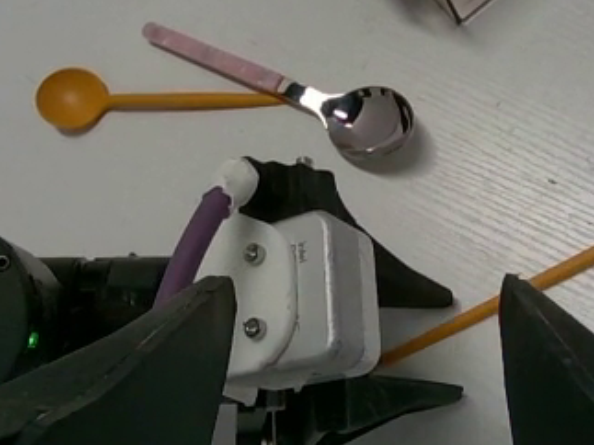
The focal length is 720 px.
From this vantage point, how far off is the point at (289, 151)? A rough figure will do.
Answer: ~413 mm
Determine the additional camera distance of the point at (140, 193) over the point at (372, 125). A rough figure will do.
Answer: ~89 mm
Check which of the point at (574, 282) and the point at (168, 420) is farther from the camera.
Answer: The point at (574, 282)
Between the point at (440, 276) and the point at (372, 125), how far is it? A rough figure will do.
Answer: ~83 mm
